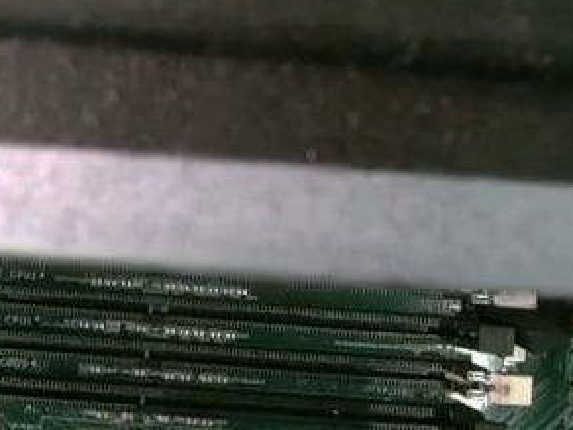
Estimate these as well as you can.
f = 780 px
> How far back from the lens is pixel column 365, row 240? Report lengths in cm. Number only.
3.6
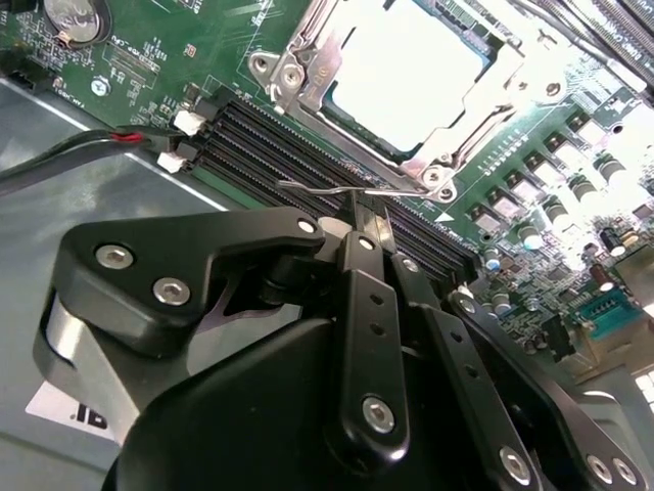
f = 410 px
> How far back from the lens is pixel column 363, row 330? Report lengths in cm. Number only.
8.1
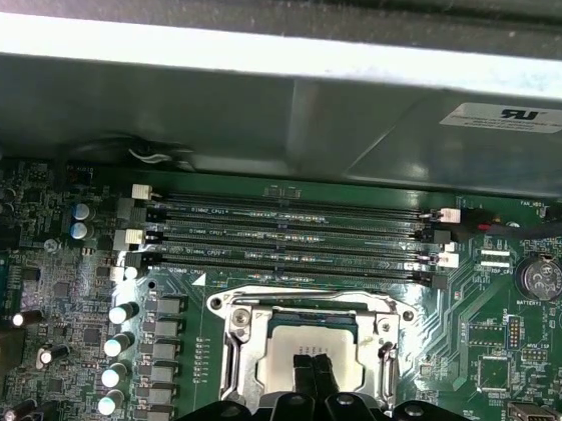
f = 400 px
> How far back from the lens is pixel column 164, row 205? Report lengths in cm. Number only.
19.5
